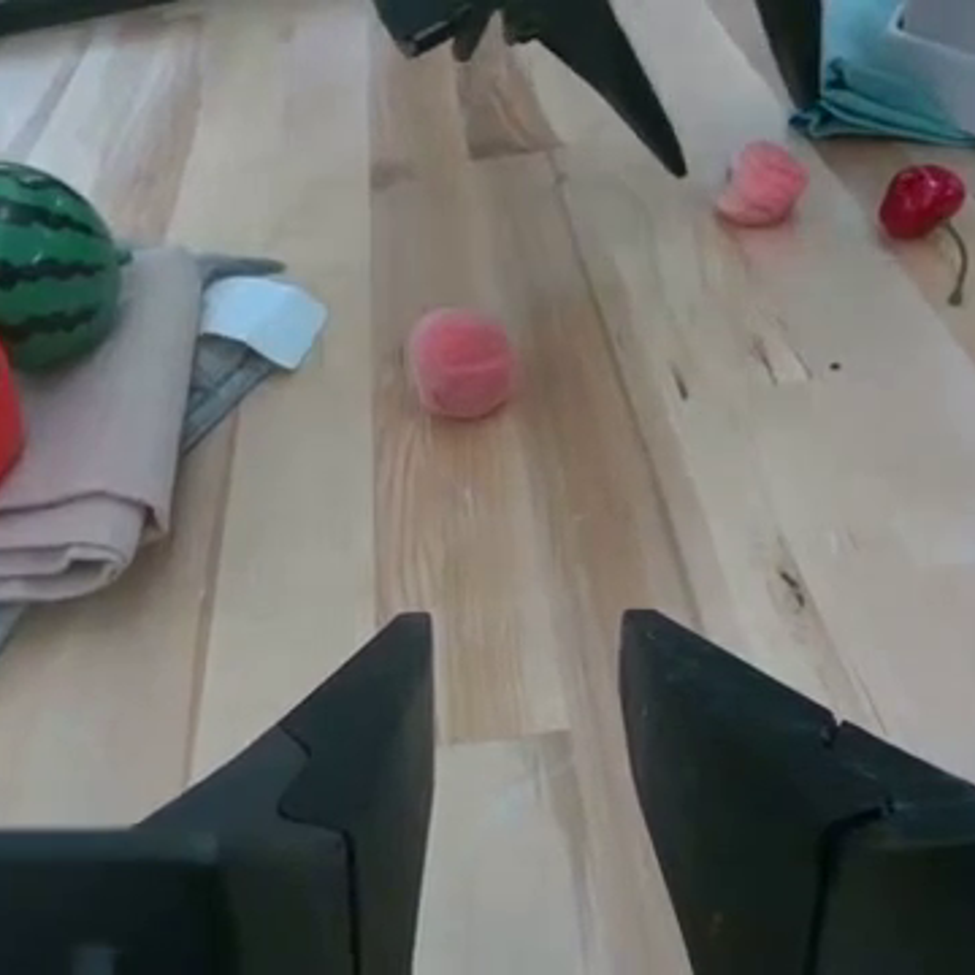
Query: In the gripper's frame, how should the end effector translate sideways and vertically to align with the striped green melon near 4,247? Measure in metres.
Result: It's 0.130 metres to the left and 0.035 metres up.
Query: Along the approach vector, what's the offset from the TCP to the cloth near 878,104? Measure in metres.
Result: 0.268 metres.
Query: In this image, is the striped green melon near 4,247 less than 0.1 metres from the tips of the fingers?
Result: no
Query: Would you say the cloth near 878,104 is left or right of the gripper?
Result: Going by the photo, right.
